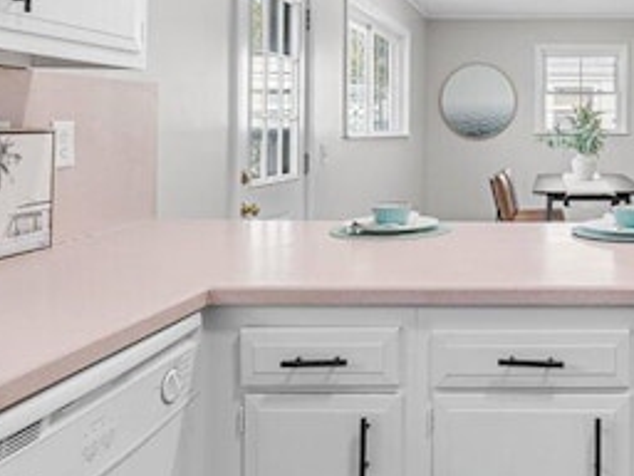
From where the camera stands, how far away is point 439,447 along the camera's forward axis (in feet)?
5.01

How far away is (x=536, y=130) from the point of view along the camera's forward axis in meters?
7.54

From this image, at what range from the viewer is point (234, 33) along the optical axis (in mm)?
3012

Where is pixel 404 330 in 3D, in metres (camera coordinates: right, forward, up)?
(0.18, 1.52, -0.18)

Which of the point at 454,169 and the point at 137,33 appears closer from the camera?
the point at 137,33

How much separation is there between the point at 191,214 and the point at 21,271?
105 cm

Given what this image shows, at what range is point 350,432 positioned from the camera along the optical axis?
5.11 ft

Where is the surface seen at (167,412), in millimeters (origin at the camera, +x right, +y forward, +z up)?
(-240, 1480, -292)

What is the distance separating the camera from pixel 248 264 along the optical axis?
1.78m

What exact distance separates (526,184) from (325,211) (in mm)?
3984

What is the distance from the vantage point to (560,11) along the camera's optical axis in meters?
6.95

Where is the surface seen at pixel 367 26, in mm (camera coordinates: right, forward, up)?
(364, 5508, 1544)

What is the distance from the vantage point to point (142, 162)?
244cm

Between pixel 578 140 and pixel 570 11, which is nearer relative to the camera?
pixel 578 140

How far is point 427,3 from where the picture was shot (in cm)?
686

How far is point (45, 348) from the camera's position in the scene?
1199mm

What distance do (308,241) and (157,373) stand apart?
70 centimetres

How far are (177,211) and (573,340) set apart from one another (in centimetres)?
160

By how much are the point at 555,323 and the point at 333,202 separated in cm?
305

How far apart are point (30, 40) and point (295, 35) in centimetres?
240

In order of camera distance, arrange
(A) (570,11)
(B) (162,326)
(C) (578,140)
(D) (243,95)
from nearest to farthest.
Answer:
(B) (162,326) → (D) (243,95) → (C) (578,140) → (A) (570,11)

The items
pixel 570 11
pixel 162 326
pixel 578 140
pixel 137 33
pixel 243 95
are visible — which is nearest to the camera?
pixel 162 326
